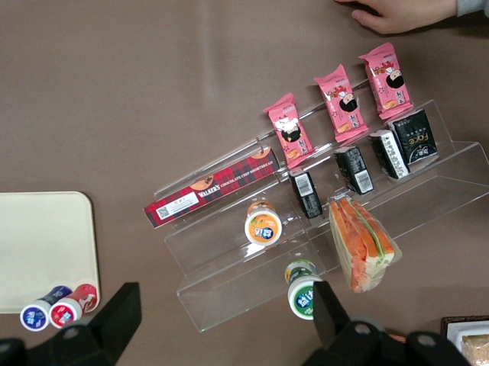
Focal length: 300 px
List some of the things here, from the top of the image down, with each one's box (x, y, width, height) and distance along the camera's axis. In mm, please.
pink snack packet: [359, 43, 54, 77]; 501 mm
pink snack packet: [315, 64, 53, 79]; 510 mm
clear acrylic display shelf: [155, 81, 334, 251]; 623 mm
pink snack packet: [264, 93, 51, 76]; 516 mm
small black box: [388, 109, 49, 55]; 459 mm
small black box: [369, 130, 41, 49]; 441 mm
small black box: [335, 146, 39, 48]; 445 mm
red plaid box: [144, 147, 135, 81]; 484 mm
small black box: [290, 168, 32, 51]; 452 mm
white tray: [0, 191, 100, 122]; 624 mm
wrapped sandwich: [329, 197, 73, 96]; 362 mm
orange white bottle: [244, 201, 38, 45]; 435 mm
blue white bottle: [20, 286, 52, 46]; 557 mm
white tray: [447, 320, 42, 32]; 599 mm

